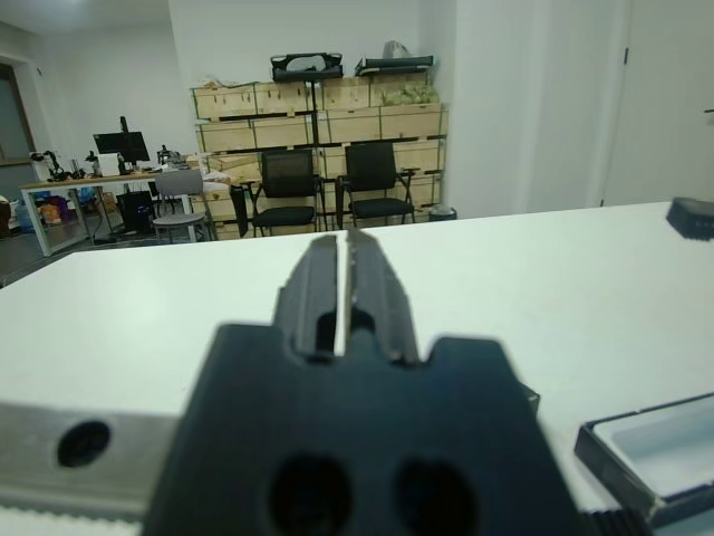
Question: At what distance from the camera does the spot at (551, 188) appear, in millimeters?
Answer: 2526 mm or so.

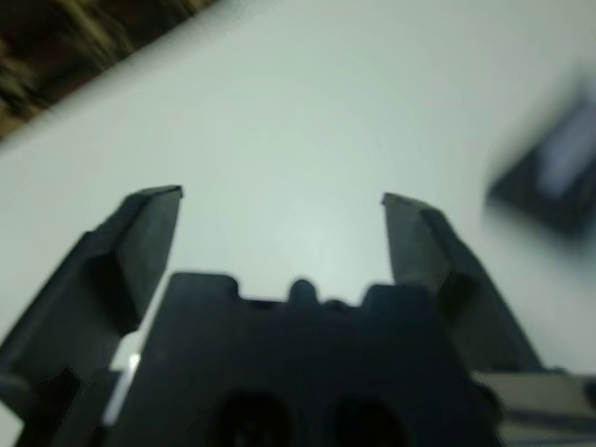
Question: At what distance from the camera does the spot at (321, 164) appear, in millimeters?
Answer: 258 mm or so.

